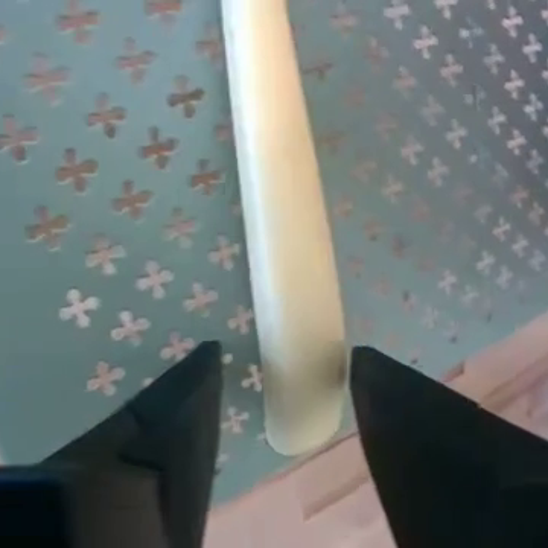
What side-to-side motion aligns the claw with the pale knife handle near x=276, y=229? A rough figure will do. Spell it out.

three millimetres left

How far off is the pale knife handle near x=276, y=229 from whoever took this picture? A rough figure will do. Spell it out.

ninety-five millimetres

